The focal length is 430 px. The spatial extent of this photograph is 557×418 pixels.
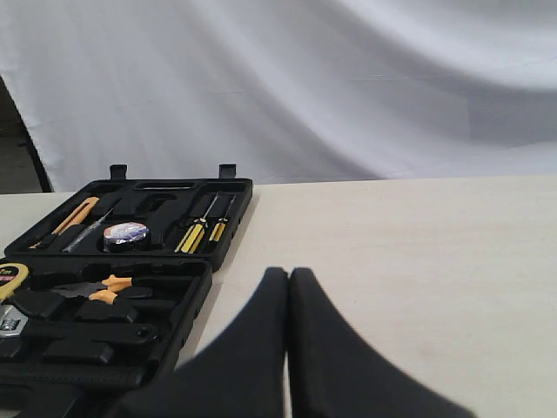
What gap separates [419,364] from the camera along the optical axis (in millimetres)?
336

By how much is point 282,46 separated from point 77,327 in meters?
0.624

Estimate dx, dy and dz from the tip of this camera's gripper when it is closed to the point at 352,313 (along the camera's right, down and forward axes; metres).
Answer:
(0.067, 0.078, 0.274)

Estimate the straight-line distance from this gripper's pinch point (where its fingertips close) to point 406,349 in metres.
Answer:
0.269

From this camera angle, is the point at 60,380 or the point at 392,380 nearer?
the point at 392,380

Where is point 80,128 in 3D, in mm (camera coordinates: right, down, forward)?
(-466, -151, 1021)

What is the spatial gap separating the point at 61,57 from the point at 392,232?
83.4 cm

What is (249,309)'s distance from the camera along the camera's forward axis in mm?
90

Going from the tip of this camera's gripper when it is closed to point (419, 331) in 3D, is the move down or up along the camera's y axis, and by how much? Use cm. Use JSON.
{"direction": "down", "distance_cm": 8.4}

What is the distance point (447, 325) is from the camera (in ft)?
1.215

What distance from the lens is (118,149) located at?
101.6cm

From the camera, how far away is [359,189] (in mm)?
631

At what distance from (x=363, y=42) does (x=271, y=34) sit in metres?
0.173

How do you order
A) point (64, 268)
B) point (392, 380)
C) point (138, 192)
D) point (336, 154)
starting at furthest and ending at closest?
point (336, 154) → point (138, 192) → point (64, 268) → point (392, 380)

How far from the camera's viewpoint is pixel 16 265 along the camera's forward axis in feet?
1.561

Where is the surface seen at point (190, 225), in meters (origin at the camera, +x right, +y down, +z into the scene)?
(-0.111, 0.041, 0.542)

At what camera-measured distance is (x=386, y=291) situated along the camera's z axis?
0.419 meters

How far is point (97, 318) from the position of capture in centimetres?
38.5

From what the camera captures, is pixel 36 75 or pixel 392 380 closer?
pixel 392 380

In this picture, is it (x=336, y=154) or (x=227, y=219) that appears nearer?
(x=227, y=219)

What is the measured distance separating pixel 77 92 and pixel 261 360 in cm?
105.2

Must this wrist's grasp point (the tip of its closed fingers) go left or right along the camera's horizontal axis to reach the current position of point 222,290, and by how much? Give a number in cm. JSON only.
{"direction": "left", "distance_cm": 5.9}

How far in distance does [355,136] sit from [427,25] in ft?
0.752

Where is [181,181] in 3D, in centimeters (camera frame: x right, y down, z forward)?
(-14.7, -1.6, 65.2)

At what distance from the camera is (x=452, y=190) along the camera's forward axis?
0.602 m

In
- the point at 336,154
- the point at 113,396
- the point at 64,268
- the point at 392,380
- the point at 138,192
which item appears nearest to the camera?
the point at 392,380

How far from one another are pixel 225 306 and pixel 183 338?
0.210 feet
